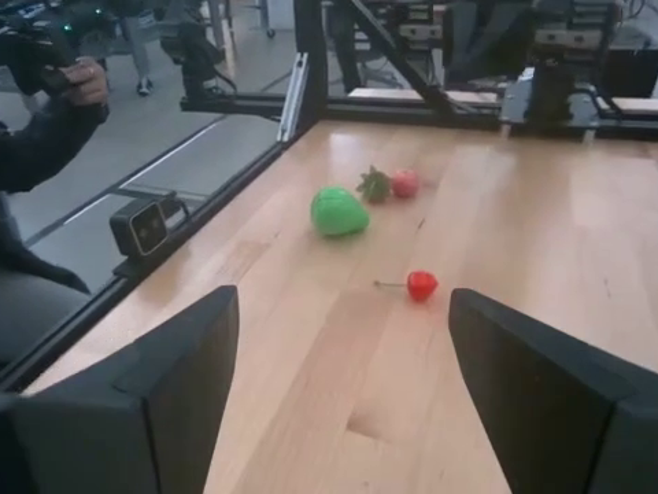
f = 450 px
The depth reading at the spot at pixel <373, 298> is 39 centimetres.
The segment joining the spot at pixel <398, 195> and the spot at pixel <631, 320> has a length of 26 centimetres.
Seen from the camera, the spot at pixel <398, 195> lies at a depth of 53 centimetres.
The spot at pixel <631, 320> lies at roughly 35 centimetres from the camera.
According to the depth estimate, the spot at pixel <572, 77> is 63 centimetres from the camera.
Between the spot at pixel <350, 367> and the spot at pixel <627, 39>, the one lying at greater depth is the spot at pixel <627, 39>.
